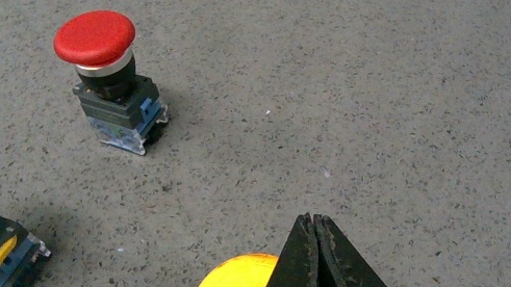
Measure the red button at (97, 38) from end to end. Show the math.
True span ≈ 3.7 cm
Endpoints: (54, 38), (133, 38)
Apparent span = 133 - 54 = 79 px
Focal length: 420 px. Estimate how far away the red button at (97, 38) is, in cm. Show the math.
Distance from the camera = focal length * true span / apparent span = 420 * 3.7 / 79 = 19.7 cm
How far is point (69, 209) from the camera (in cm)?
22.7
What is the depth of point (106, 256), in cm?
21.0
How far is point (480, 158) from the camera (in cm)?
24.5
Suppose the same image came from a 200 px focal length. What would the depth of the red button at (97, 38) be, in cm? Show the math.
Distance from the camera = focal length * true span / apparent span = 200 * 3.7 / 79 = 9.4 cm
